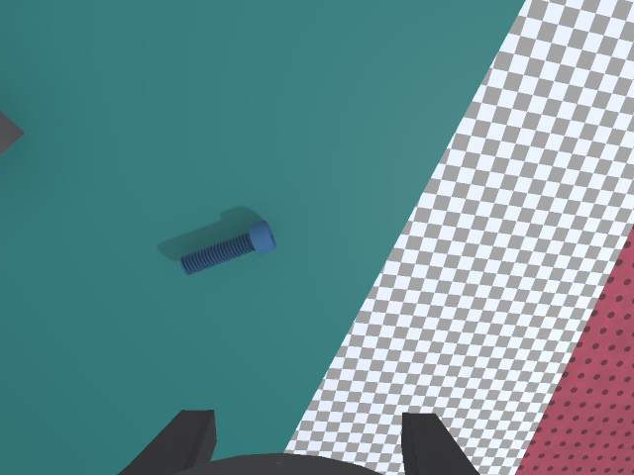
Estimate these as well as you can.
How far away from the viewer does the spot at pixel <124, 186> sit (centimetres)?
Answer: 26.2 centimetres
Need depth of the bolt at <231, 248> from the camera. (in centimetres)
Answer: 27.1 centimetres
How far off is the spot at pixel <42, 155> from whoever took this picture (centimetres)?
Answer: 25.1 centimetres
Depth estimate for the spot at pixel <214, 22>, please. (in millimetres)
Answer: 236 millimetres
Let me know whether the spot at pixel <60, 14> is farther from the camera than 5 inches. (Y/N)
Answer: Y
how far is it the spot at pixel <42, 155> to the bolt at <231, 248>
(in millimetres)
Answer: 91 millimetres
